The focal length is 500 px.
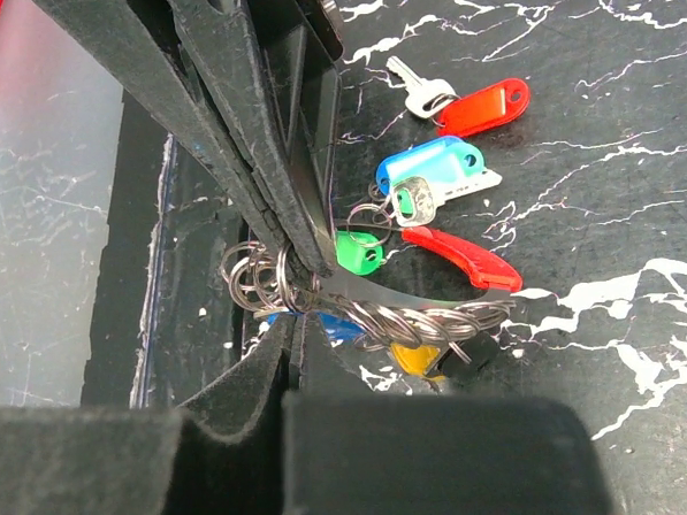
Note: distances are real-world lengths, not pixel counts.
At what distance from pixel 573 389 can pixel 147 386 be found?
0.770 ft

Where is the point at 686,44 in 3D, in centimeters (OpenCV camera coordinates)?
(15.0, -9.3, 22.4)

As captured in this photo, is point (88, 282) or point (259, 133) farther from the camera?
point (88, 282)

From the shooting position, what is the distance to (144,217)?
34.0 cm

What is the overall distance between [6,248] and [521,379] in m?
0.415

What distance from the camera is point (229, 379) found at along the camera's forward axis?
9.1 centimetres

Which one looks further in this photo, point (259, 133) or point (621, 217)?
point (621, 217)

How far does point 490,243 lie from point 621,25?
11.9cm

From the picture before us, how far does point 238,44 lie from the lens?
0.404 feet

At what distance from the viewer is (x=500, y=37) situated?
0.868ft

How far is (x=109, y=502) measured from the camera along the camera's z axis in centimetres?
2.9

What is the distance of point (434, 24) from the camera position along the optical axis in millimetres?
284

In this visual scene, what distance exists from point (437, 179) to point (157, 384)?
20.3cm

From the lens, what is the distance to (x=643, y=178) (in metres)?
0.215

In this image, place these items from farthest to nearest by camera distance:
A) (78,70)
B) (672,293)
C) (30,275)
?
1. (78,70)
2. (30,275)
3. (672,293)

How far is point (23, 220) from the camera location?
40.8cm

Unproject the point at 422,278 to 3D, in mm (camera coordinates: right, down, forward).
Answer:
(38, 10, 244)

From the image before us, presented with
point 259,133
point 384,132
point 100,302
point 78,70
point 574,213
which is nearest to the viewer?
point 259,133

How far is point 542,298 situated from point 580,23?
138mm

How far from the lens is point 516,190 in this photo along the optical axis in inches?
9.34

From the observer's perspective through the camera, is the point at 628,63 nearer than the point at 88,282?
Yes

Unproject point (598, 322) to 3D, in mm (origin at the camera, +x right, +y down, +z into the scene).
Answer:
(104, 27, 207)
